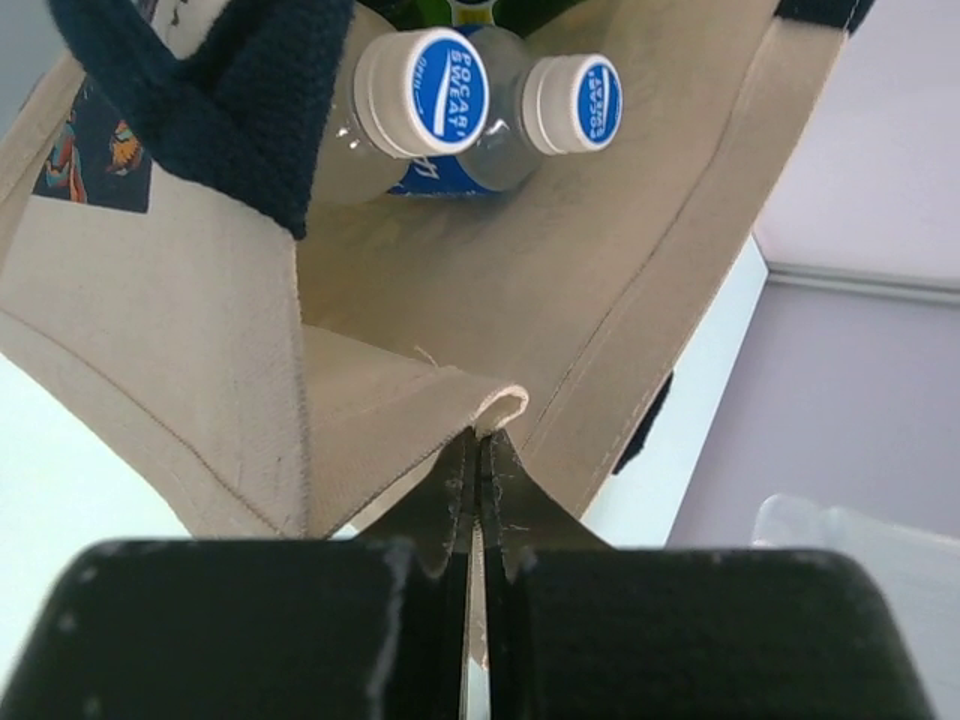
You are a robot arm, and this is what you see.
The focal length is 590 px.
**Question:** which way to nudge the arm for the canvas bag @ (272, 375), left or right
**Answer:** left

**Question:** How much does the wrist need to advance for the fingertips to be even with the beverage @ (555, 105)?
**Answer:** 10.1 centimeters

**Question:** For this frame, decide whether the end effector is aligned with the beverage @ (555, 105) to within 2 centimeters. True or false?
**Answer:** false

